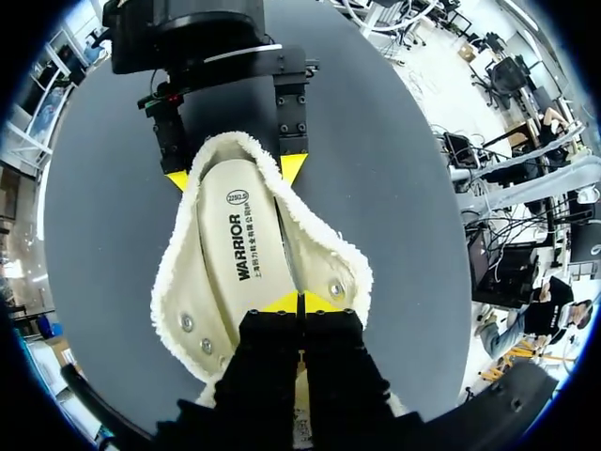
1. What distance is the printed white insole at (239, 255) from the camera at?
13.5 cm.
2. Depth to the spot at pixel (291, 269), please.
14.6 cm.
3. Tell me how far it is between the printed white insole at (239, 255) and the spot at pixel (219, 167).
7.0 cm.
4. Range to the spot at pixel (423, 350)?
17.9 cm.
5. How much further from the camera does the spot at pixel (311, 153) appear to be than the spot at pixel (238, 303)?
5.8 cm.
